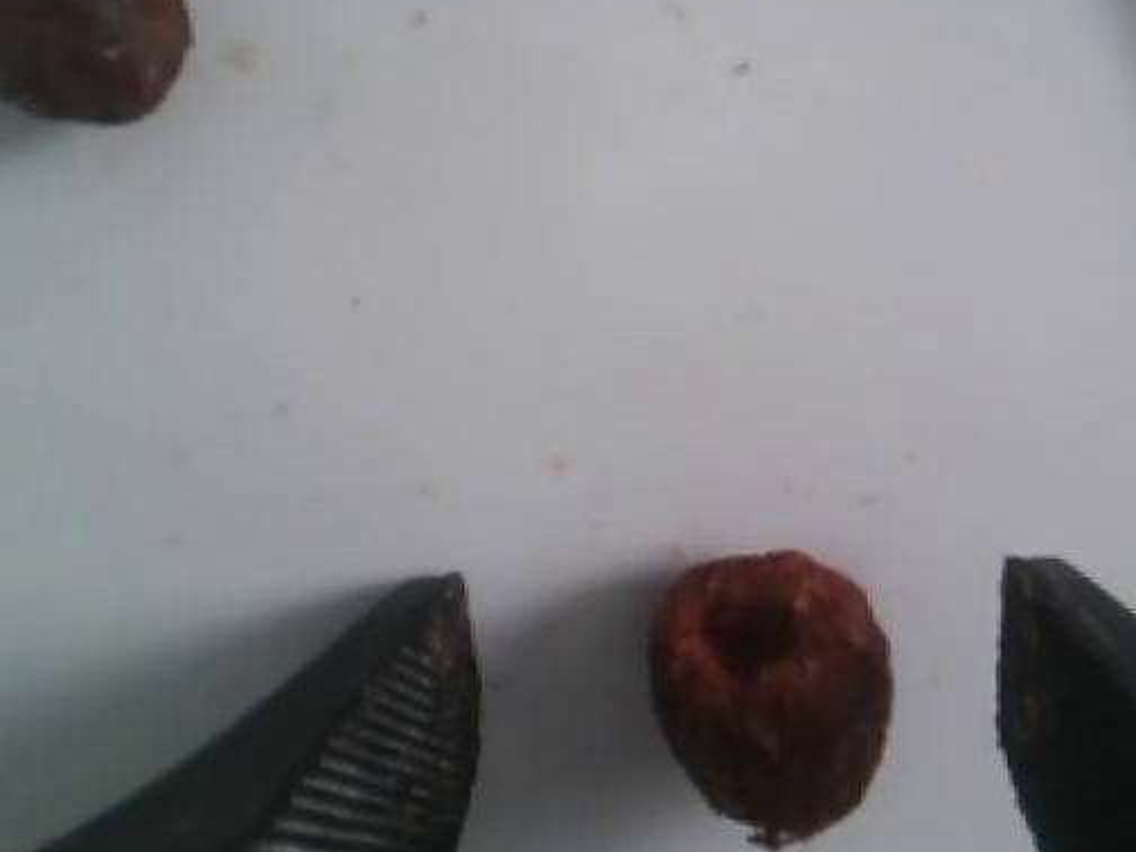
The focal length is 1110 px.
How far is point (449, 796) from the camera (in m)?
0.110
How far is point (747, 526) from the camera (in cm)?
12.7
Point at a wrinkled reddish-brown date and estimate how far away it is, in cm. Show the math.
Location: (769, 645)
Opposite edges: (713, 561), (841, 817)
Apparent span = √((841 − 713)² + (817 − 561)²) = 286 px
True span ≈ 2.8 cm
Depth = focal length × true span ÷ apparent span = 1110 × 2.8 ÷ 286 = 10.9 cm
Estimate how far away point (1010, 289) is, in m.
0.127
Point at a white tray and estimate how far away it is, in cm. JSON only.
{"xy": [582, 228], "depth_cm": 11.5}
